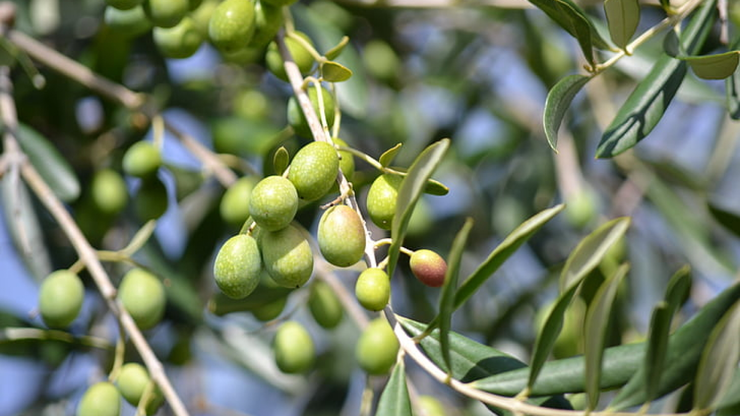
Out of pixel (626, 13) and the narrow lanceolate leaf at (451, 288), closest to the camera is the narrow lanceolate leaf at (451, 288).
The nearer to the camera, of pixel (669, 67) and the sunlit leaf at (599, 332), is the sunlit leaf at (599, 332).
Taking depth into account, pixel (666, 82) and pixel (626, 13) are 3 cm apart.
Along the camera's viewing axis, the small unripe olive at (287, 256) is 37 cm out.
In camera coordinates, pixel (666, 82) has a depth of 42 cm.
